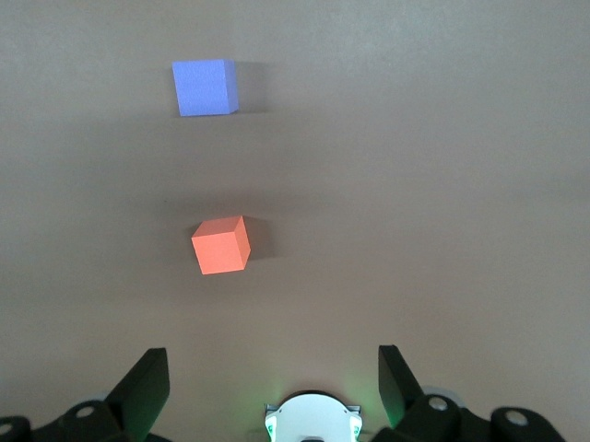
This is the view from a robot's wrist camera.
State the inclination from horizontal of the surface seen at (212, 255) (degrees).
0
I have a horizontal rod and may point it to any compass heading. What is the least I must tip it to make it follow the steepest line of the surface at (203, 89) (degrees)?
1
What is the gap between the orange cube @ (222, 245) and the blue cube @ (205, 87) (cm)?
15.2
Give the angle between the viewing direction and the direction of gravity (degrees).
23
